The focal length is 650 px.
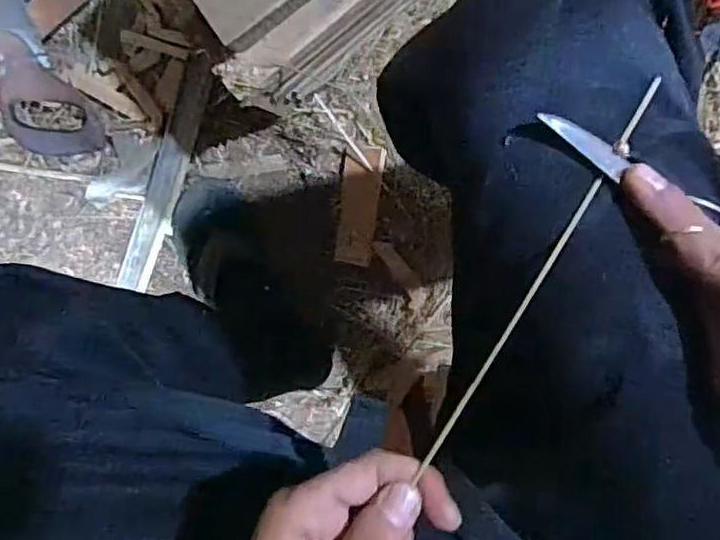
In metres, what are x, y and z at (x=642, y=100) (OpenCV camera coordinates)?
(0.112, -0.067, 0.247)

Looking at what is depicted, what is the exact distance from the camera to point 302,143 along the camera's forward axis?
2.561ft

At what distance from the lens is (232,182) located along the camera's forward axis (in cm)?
79.8

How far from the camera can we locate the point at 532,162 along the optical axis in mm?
257

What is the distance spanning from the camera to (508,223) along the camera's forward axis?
27.2 centimetres

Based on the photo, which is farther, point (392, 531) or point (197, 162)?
point (197, 162)

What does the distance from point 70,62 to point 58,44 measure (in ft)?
0.08

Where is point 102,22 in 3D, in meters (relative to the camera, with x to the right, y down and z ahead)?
(-0.302, -0.293, 0.756)

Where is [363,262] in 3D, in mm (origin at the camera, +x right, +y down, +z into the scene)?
(5, -11, 800)

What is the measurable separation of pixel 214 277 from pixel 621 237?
0.62 meters

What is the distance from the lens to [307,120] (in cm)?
76.1

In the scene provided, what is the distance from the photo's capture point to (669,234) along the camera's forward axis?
9.59 inches

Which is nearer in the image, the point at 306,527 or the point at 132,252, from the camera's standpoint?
the point at 306,527

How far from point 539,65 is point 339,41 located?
0.41 m

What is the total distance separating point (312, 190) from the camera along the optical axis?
800 millimetres

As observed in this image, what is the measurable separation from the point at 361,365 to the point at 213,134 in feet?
1.10

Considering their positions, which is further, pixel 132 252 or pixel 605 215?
pixel 132 252

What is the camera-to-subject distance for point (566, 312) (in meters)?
0.28

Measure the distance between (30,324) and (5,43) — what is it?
1.609ft

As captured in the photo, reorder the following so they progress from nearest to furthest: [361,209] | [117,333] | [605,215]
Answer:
[605,215], [117,333], [361,209]

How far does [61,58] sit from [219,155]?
0.713ft

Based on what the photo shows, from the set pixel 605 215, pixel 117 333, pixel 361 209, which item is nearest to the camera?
pixel 605 215

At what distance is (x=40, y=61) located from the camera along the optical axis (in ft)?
2.53
